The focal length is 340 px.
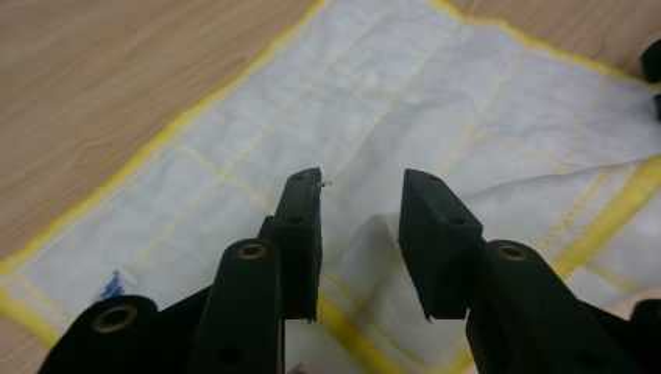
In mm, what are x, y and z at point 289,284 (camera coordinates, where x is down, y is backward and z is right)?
(22, -78, -10)

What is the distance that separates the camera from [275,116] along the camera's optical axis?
0.188 metres

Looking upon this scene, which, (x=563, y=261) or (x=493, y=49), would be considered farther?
(x=493, y=49)

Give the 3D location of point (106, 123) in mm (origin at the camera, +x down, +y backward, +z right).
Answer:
(-36, -189, -126)

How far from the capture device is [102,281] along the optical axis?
0.145m

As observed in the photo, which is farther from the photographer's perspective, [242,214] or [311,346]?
[242,214]

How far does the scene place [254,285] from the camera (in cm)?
6.0

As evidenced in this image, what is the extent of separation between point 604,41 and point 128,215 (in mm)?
291

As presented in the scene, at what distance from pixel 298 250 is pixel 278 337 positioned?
27 millimetres

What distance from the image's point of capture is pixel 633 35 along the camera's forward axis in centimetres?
21.2

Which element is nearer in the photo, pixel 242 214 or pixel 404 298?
pixel 404 298

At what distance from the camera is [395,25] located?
0.223 m

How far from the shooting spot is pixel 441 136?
0.177 m

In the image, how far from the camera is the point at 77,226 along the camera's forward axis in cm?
15.8

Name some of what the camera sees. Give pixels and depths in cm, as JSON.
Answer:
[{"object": "cloth", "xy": [374, 102], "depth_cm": 19.0}]

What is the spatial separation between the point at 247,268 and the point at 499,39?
222 mm

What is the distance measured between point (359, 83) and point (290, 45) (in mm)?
55

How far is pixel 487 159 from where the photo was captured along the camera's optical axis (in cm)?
16.8
